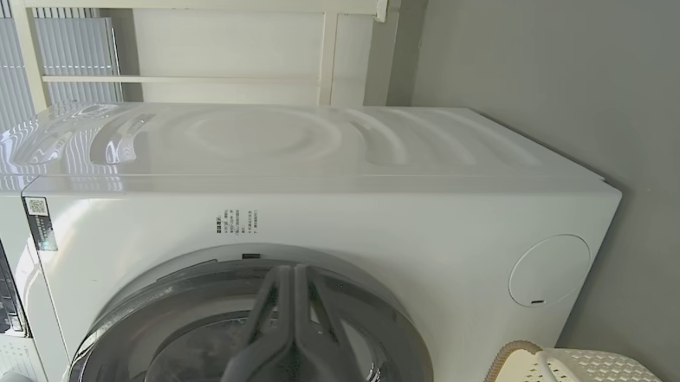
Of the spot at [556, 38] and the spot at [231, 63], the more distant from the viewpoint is the spot at [231, 63].
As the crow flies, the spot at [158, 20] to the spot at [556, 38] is 888mm.
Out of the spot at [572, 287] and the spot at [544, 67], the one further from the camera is the spot at [544, 67].
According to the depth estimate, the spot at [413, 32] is 1084mm from the camera.
